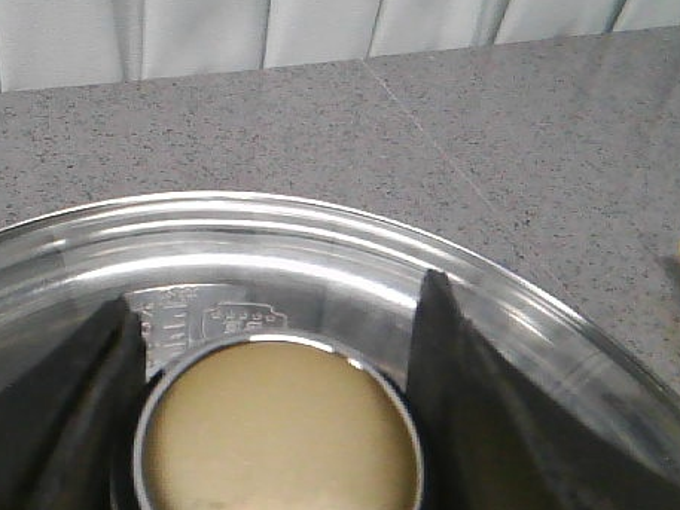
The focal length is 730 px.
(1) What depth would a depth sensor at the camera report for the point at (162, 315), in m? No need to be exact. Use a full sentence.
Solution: The point at (162, 315) lies at roughly 0.19m from the camera.
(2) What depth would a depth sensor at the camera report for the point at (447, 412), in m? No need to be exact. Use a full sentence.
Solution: The point at (447, 412) lies at roughly 0.11m from the camera.
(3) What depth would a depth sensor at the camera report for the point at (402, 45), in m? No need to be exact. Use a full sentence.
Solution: The point at (402, 45) lies at roughly 0.61m from the camera.
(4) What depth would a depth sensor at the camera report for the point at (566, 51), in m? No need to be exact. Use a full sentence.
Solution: The point at (566, 51) lies at roughly 0.66m from the camera.
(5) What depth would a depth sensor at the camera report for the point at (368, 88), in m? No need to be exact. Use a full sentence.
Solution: The point at (368, 88) lies at roughly 0.56m from the camera.
